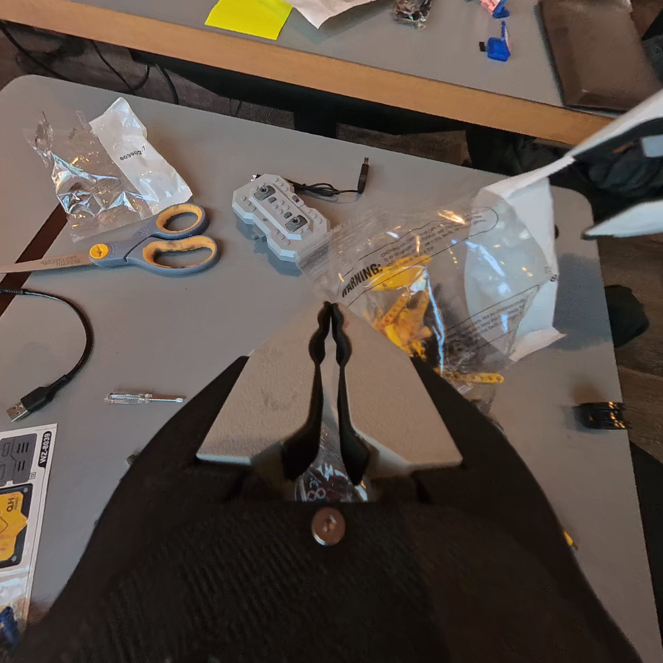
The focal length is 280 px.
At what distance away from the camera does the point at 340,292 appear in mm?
150

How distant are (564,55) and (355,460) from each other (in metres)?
0.474

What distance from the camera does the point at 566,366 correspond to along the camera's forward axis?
0.273 m

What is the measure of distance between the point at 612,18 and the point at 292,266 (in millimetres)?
481

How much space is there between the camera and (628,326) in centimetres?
59.1

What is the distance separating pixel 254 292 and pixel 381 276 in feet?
0.543

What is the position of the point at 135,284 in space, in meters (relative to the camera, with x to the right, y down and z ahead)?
(-0.193, -0.047, 0.273)

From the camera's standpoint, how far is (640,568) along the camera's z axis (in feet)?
0.713

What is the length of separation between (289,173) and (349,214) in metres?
0.091

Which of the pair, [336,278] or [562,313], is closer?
[336,278]

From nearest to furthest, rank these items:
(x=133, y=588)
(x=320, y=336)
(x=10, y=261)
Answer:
(x=133, y=588), (x=320, y=336), (x=10, y=261)

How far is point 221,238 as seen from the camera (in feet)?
0.978

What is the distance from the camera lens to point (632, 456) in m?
0.327

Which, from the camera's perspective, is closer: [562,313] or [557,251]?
[562,313]

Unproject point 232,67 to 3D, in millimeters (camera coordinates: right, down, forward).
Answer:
(-112, -299, 315)

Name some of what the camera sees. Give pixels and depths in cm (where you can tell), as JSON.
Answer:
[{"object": "grey table", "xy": [216, 341], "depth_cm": 25.9}, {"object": "grey controller", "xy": [280, 215], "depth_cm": 26.9}, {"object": "USB cable", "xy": [88, 342]}, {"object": "small screwdriver", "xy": [143, 399], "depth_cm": 23.3}, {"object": "empty bag", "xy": [107, 171], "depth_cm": 28.3}, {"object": "clear plastic bag", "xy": [431, 287]}]

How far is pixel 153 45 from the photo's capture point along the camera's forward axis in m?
0.311

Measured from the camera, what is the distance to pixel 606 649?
0.040 meters
